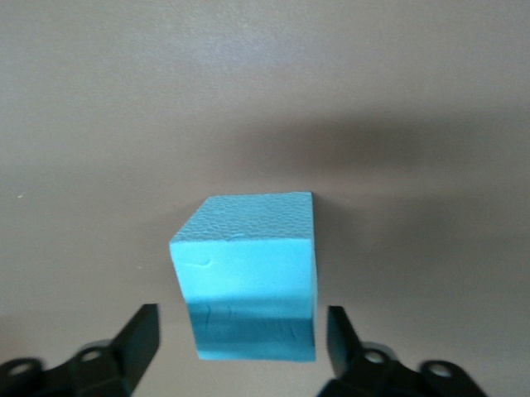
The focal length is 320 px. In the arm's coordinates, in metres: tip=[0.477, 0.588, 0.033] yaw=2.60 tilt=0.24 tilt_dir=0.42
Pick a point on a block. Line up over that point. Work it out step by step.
Block: at (243, 251)
Going straight down, the gripper lands at: (245, 316)
Error right in the image: about 0.003 m
Error up in the image: about 0.045 m
Image right, in the arm's axes = (cos(yaw), sin(yaw)) = (cos(2.60), sin(2.60)) = (-0.857, 0.516)
Image up, in the arm's axes = (-sin(yaw), cos(yaw)) = (-0.516, -0.857)
Move = error right * image right + error up * image up = 0.003 * (-0.857, 0.516) + 0.045 * (-0.516, -0.857) = (-0.026, -0.037) m
New position = tip + move = (0.477, 0.588) + (-0.026, -0.037) = (0.451, 0.551) m
Distance to move = sqrt((-0.026)^2 + (-0.037)^2) = 0.045 m
Already lined up (within 0.02 m)? 0.045 >= 0.02, so no
